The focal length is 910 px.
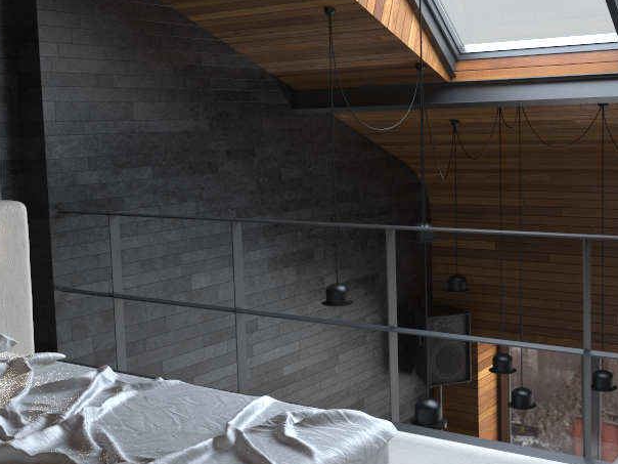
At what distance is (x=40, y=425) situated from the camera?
91.6 inches

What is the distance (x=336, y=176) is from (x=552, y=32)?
2.42 meters

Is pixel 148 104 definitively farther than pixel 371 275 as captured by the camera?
No

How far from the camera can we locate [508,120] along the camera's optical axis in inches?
276

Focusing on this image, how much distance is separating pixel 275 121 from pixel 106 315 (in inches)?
84.7

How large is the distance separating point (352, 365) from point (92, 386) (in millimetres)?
5683

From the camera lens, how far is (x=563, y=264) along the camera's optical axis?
27.6ft

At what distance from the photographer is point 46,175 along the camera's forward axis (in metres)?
5.42

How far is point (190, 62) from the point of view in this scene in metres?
6.34

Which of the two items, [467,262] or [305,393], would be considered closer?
[305,393]

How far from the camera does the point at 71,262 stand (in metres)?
5.59

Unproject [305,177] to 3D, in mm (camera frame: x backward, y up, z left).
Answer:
(-7460, 446, 28)

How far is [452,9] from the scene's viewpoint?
622 cm

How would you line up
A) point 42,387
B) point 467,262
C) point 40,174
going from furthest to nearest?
point 467,262 > point 40,174 > point 42,387

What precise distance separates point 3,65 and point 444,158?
425 centimetres

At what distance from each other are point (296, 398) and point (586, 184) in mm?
3193

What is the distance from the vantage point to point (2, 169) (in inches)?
213

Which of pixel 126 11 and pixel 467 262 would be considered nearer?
pixel 126 11

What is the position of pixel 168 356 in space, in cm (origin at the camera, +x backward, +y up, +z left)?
(-629, -85, 96)

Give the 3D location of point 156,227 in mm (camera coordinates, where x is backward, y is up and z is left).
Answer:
(-6145, 29, 1024)

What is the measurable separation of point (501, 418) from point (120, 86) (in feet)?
18.6

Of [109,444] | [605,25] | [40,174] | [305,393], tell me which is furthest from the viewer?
[305,393]

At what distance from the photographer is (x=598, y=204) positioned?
811 centimetres
